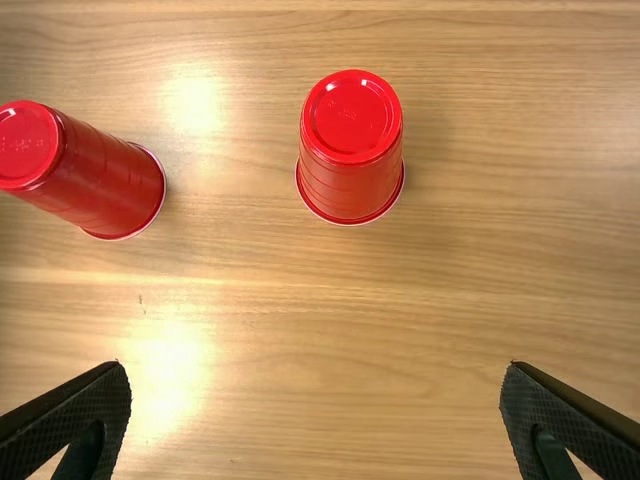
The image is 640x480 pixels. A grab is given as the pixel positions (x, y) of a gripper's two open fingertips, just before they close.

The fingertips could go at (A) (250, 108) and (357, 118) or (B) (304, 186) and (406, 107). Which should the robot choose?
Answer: B

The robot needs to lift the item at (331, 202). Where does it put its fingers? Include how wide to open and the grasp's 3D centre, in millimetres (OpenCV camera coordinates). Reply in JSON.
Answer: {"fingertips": [[289, 146], [412, 153]], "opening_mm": 85, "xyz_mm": [25, -63, 266]}

